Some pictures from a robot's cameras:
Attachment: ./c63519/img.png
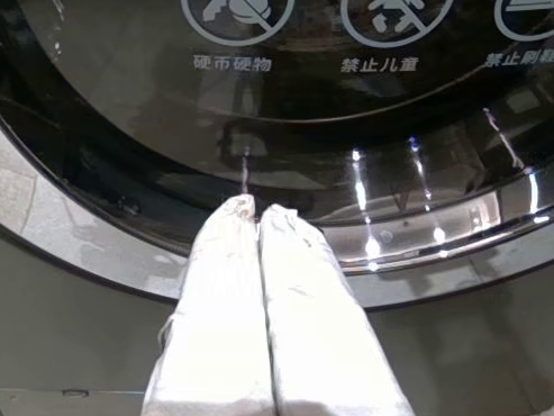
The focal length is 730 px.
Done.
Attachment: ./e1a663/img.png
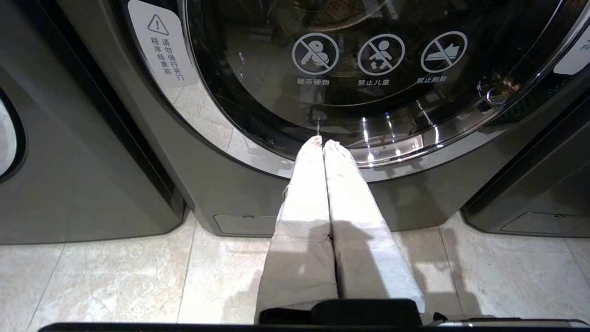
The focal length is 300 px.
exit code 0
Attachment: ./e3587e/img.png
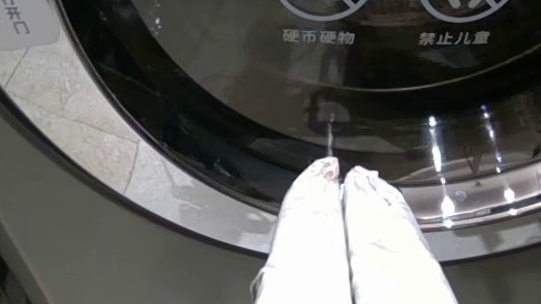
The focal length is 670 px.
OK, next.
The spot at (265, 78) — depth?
0.414 m
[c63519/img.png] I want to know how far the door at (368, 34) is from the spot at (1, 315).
0.339 m
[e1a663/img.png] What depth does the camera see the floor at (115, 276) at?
0.753 m
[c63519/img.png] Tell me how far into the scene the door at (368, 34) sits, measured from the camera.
0.375 m
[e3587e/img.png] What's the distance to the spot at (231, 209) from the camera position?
0.466 m
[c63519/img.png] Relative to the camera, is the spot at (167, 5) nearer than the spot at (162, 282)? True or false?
True
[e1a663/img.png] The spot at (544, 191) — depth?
0.615 m
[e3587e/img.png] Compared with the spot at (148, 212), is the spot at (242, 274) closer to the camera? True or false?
False
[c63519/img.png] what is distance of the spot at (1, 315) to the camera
0.533 m
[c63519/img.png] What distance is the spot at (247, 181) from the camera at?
0.465 m
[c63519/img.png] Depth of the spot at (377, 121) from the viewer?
0.431 m
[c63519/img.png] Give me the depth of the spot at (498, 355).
0.676 m
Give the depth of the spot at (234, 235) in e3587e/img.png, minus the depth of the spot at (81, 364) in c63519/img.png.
-0.112 m
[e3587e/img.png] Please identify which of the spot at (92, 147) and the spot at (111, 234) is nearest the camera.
The spot at (92, 147)
